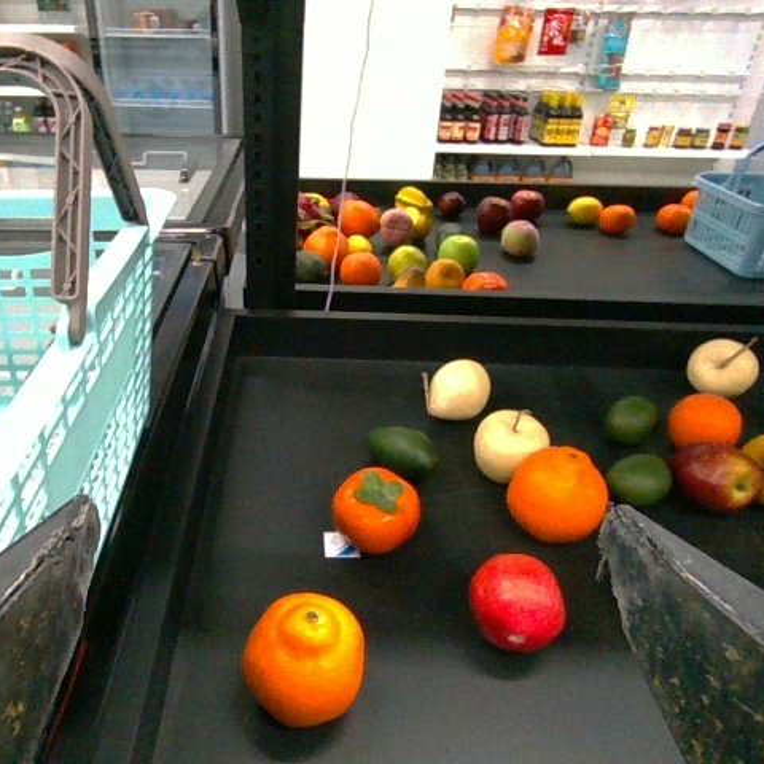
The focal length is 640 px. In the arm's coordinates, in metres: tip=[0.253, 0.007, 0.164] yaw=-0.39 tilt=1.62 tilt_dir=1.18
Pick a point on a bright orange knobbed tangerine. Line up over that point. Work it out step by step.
Bright orange knobbed tangerine: pixel (303, 659)
Where the gripper would land: below the image
Error right in the image ≈ 0.009 m
Error up in the image ≈ 0.233 m
Image right, in the arm's axes = (cos(yaw), sin(yaw)) = (cos(-0.39), sin(-0.39)) = (0.925, -0.380)
Image up, in the arm's axes = (-sin(yaw), cos(yaw)) = (0.380, 0.925)
Move = error right × image right + error up × image up = 0.009 × (0.925, -0.380) + 0.233 × (0.380, 0.925) = (0.097, 0.212) m
Target = tip + move = (0.253, 0.007) + (0.097, 0.212) = (0.350, 0.219) m
Length of the move = √(0.097² + 0.212²) = 0.233 m
Lined up before moving (within 0.02 m)? 0.233 ≥ 0.02, so no
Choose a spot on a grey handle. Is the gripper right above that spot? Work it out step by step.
Grey handle: pixel (72, 191)
Where the gripper would land: below the image
Error right in the image ≈ -0.100 m
Error up in the image ≈ 0.193 m
Image right, in the arm's axes = (cos(yaw), sin(yaw)) = (cos(-0.39), sin(-0.39)) = (0.925, -0.380)
Image up, in the arm's axes = (-sin(yaw), cos(yaw)) = (0.380, 0.925)
Move = error right × image right + error up × image up = -0.100 × (0.925, -0.380) + 0.193 × (0.380, 0.925) = (-0.019, 0.217) m
Target = tip + move = (0.253, 0.007) + (-0.019, 0.217) = (0.234, 0.224) m
Length of the move = √((-0.019)² + 0.217²) = 0.218 m
Lined up (within 0.02 m)? 0.218 ≥ 0.02, so no
